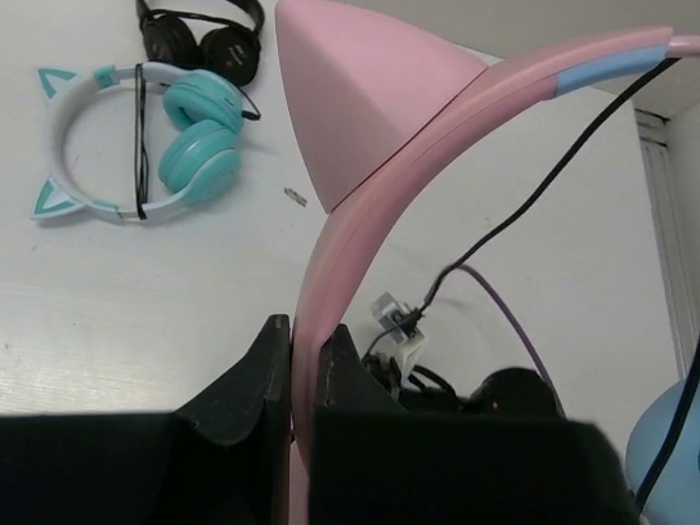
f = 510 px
Q: the depth at the spot at pixel (447, 279)? A rough figure will do. Answer in a sentence.
A: The spot at pixel (447, 279) has a depth from the camera of 62cm.
Q: checking depth order, the spot at pixel (452, 92) or the spot at pixel (596, 321) nearer the camera? Answer in a sentence.
A: Between the spot at pixel (452, 92) and the spot at pixel (596, 321), the one more in the foreground is the spot at pixel (452, 92).
Q: How far would I have to move to get from the spot at pixel (534, 197) to the spot at pixel (691, 189) in a straight line? A rough figure will do. Answer in a sentence.
A: The spot at pixel (534, 197) and the spot at pixel (691, 189) sit about 33cm from each other.
Q: What's the distance between the spot at pixel (447, 279) and the spot at pixel (175, 272)? A rough figure will do. Answer in a sentence.
A: Going straight from the spot at pixel (447, 279) to the spot at pixel (175, 272) covers 32cm.
Q: What's the camera depth reading for the spot at pixel (175, 272)? A rough figure will do. Answer in a sentence.
A: From where the picture was taken, the spot at pixel (175, 272) is about 52cm away.
Q: What distance is the spot at pixel (678, 8) from the camera at? A rough figure will do. Answer in a sentence.
A: The spot at pixel (678, 8) appears at a camera distance of 69cm.
Q: Do you think the spot at pixel (691, 189) or the spot at pixel (534, 197) is closer to the camera? Answer in a sentence.
A: In this photo, of the spot at pixel (691, 189) and the spot at pixel (534, 197), the one closer to the camera is the spot at pixel (534, 197).
